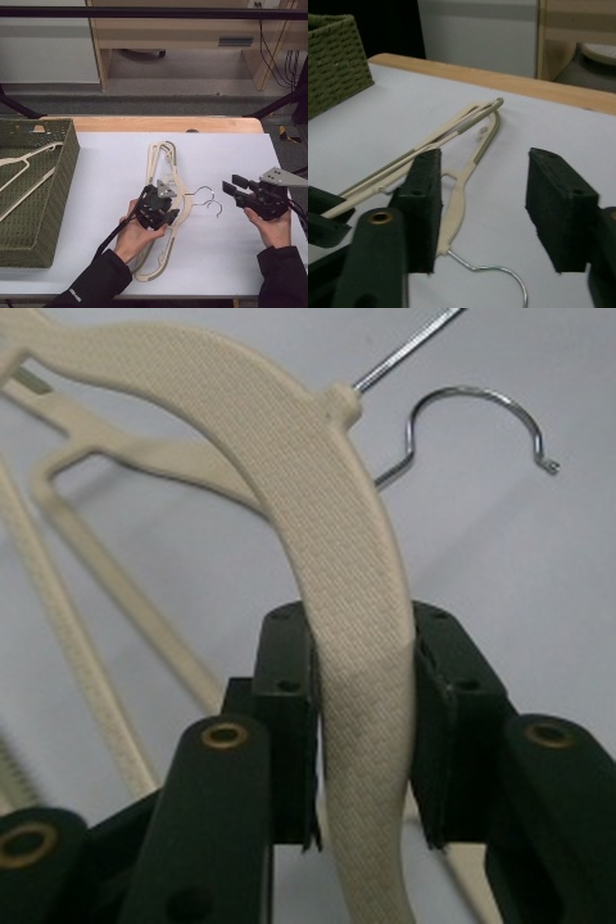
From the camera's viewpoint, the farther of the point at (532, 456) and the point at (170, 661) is the point at (532, 456).
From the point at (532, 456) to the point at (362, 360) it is 2.8 inches.
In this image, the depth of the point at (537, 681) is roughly 6.1 inches.
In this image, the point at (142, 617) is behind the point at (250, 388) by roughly 3.0 inches.
